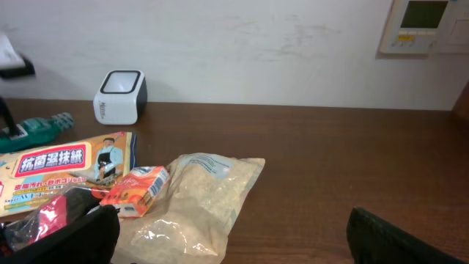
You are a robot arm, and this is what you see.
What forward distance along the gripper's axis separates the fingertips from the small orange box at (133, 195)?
14.6 centimetres

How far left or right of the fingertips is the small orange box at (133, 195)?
left 11.6 centimetres

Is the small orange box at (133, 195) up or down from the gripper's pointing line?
down

